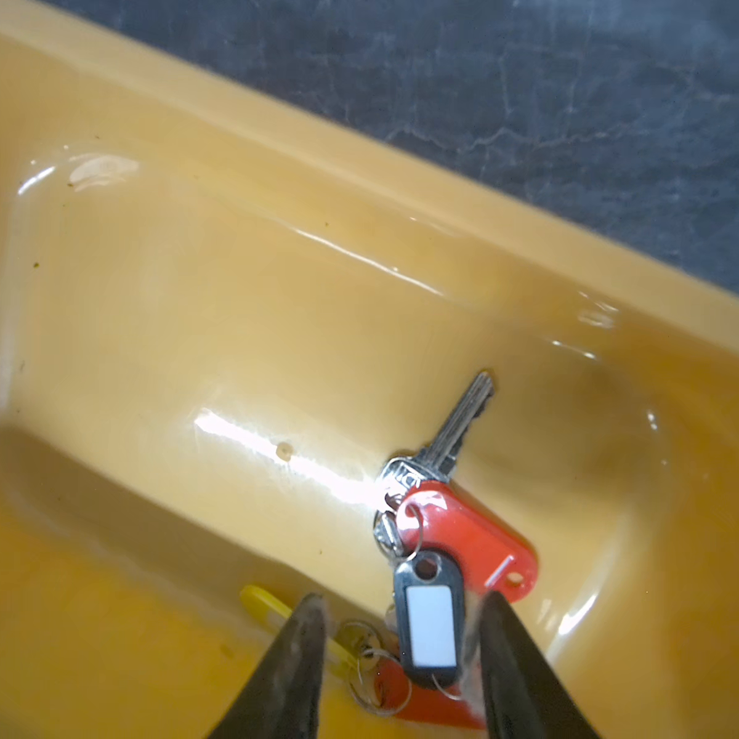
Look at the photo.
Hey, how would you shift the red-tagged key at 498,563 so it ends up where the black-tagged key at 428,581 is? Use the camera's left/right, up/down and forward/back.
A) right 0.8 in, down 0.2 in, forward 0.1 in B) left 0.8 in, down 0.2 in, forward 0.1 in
B) left 0.8 in, down 0.2 in, forward 0.1 in
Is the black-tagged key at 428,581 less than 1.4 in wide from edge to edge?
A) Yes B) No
A) Yes
